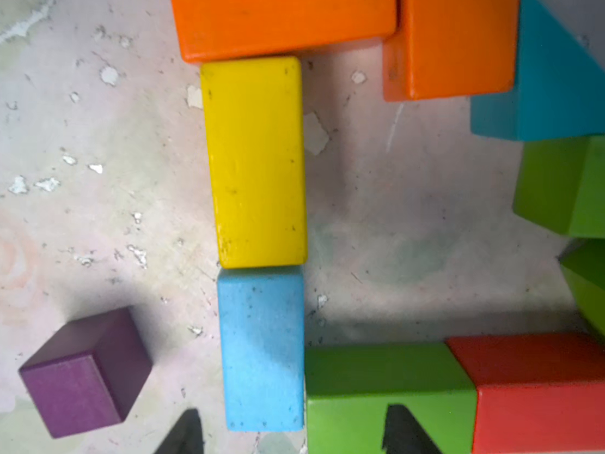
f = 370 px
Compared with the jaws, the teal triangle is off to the right.
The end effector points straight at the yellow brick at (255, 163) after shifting 0.9 centimeters left and 5.0 centimeters up.
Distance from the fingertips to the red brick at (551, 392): 10.1 centimeters.
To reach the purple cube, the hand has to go left.
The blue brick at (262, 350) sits 3.1 centimeters from the gripper's fingertips.
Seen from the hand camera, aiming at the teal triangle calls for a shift up.
